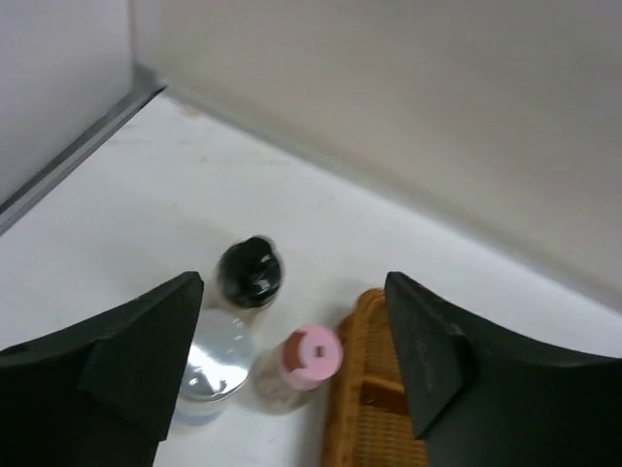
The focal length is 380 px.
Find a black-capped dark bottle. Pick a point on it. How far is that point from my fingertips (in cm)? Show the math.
Where the fingertips would meet: pixel (291, 281), depth ≈ 14.9 cm
Black-capped dark bottle: pixel (249, 269), depth ≈ 31.5 cm
Ahead = object depth - fingertip depth = 31.5 - 14.9 = 16.6 cm
Right of the fingertips ≈ -4.0 cm
Down from the fingertips ≈ 0.9 cm
Total distance = √(ahead² + right² + down²) = √(16.6² + (-4.0)² + 0.9²) = 17.1 cm
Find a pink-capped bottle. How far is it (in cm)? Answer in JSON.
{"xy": [286, 375], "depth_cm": 31.0}
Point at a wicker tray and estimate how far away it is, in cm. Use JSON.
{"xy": [367, 430], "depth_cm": 38.2}
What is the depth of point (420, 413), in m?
0.106
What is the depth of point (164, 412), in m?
0.115
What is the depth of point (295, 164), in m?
0.575
